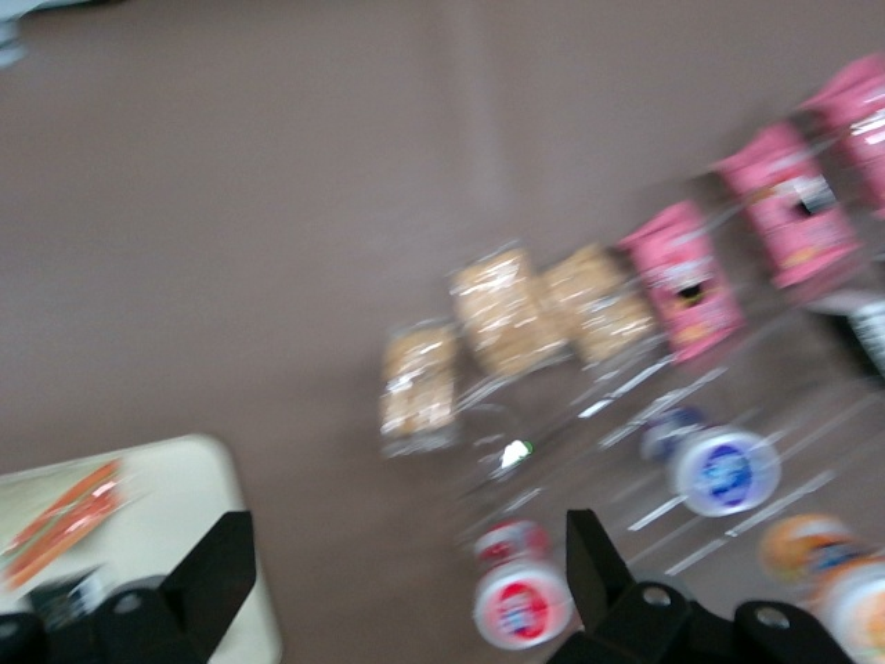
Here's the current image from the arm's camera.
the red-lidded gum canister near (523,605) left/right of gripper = right
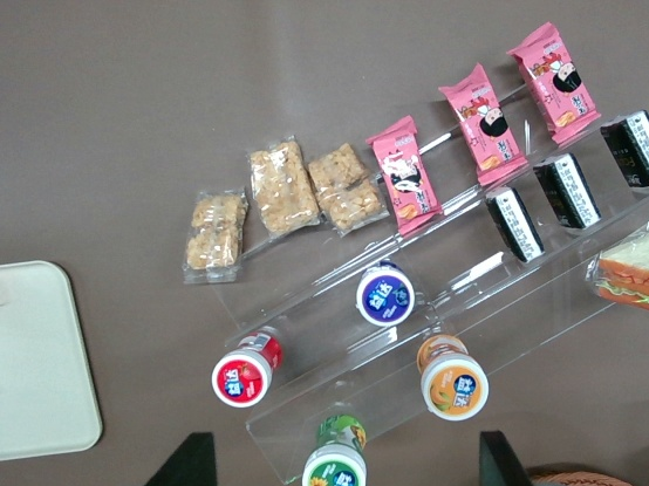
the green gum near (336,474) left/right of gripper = left
